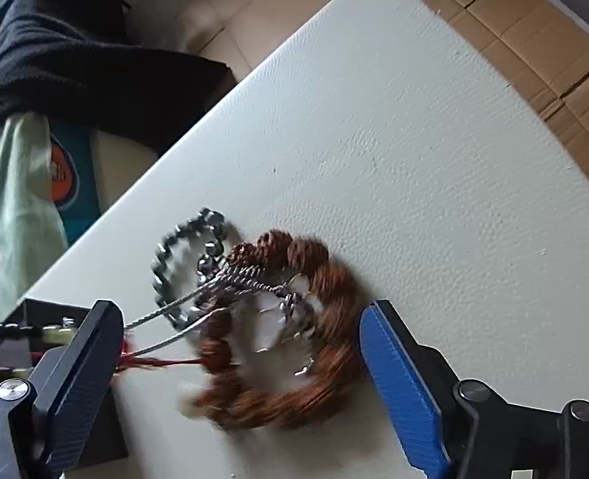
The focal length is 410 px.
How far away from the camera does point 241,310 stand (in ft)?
0.65

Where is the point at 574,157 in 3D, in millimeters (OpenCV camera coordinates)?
(406, -104, 486)

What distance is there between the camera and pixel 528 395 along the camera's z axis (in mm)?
129

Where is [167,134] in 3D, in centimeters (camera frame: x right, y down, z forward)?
(-26.3, -21.9, 81.7)

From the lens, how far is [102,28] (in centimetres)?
86.3

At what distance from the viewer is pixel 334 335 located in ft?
0.55

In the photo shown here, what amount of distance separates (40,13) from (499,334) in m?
1.00

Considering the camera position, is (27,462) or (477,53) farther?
(477,53)

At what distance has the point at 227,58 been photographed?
35.81 inches

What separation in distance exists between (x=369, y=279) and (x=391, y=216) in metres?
0.03

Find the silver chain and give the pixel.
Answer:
[178, 310]

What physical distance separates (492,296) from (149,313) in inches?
7.62

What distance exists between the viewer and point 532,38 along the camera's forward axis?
0.54m

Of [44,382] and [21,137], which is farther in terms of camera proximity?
[21,137]

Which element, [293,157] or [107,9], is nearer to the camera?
[293,157]

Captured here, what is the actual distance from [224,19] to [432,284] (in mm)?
1008

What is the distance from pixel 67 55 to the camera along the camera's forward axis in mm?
603

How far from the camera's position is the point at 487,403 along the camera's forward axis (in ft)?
0.25

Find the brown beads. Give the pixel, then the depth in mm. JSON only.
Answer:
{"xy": [286, 344], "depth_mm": 188}
